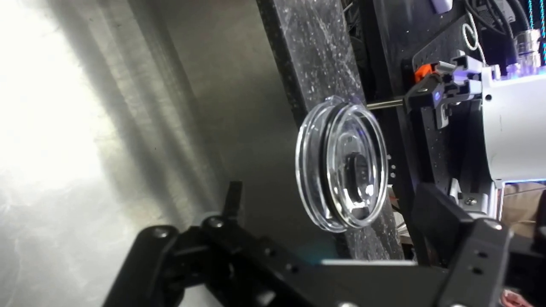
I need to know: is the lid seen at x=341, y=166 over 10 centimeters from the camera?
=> Yes.
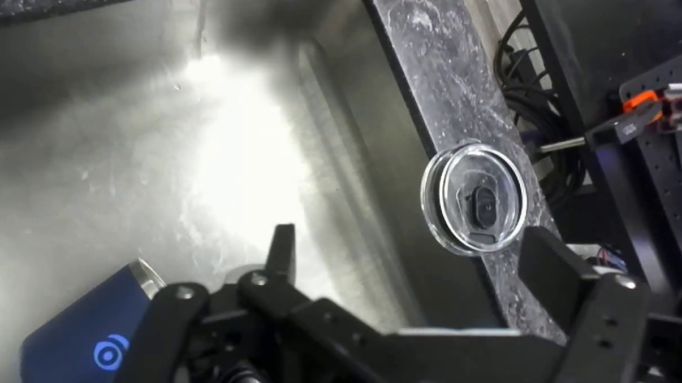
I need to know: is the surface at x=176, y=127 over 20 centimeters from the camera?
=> Yes.
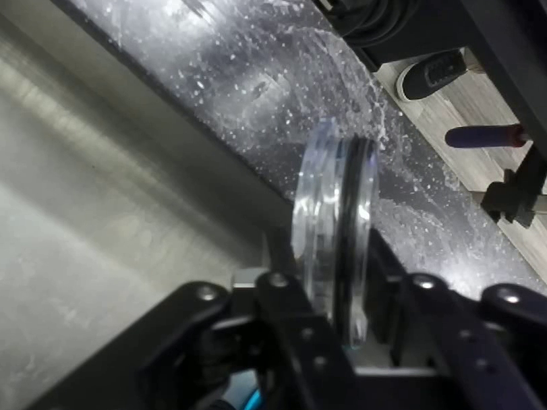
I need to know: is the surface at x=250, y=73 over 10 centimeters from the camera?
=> Yes.
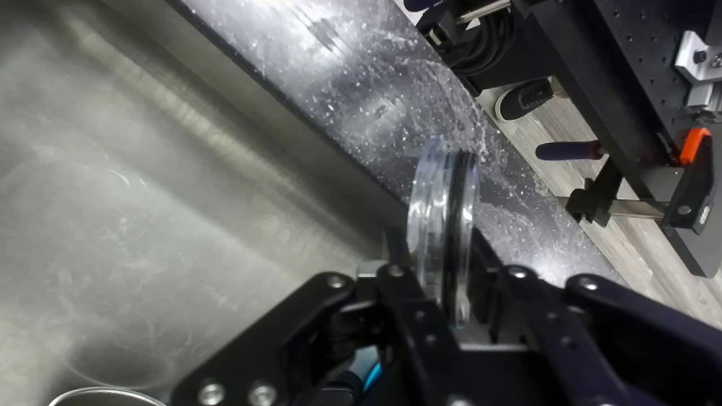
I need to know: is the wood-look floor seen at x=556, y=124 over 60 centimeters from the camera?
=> Yes.
